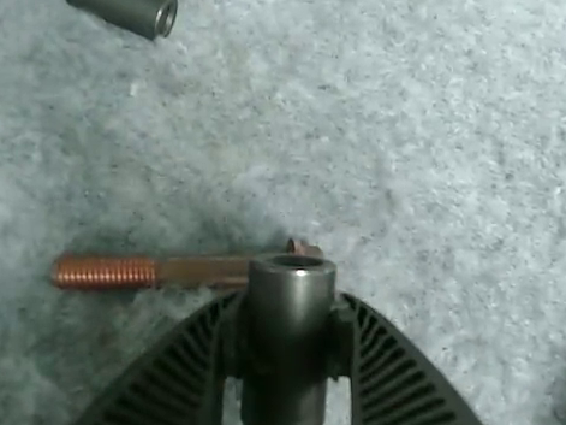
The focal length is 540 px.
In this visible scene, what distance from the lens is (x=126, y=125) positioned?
177mm

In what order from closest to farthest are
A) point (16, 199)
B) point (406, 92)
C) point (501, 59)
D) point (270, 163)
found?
point (16, 199) → point (270, 163) → point (406, 92) → point (501, 59)

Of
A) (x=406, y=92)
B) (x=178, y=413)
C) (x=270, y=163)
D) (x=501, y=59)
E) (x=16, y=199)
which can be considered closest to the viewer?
(x=178, y=413)

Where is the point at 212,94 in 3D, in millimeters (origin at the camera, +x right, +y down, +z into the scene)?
(-25, -41, 189)

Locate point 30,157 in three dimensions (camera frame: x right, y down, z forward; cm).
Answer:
(-7.4, -1.6, 16.5)

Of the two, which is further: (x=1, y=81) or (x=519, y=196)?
(x=519, y=196)

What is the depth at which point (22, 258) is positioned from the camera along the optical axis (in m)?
0.152

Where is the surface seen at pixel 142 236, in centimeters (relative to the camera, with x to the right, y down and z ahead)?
(-4.1, 0.7, 16.2)

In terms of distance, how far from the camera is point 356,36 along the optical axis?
8.58 inches

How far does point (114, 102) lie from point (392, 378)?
0.420 ft

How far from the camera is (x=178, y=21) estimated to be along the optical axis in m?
0.200

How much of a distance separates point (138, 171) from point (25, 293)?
1.83 inches

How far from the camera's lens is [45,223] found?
15.7 centimetres

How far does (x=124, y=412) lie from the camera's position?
0.286ft

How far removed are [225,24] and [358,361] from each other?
0.146m

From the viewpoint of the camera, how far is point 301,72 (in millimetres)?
203

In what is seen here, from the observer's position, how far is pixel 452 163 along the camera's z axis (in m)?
0.199

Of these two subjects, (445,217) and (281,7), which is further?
(281,7)

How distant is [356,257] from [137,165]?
0.074 meters

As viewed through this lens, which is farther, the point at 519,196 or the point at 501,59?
the point at 501,59

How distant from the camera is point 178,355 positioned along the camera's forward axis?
10.3 centimetres

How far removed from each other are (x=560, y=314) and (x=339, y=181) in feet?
0.289

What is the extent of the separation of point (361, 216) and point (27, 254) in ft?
0.327
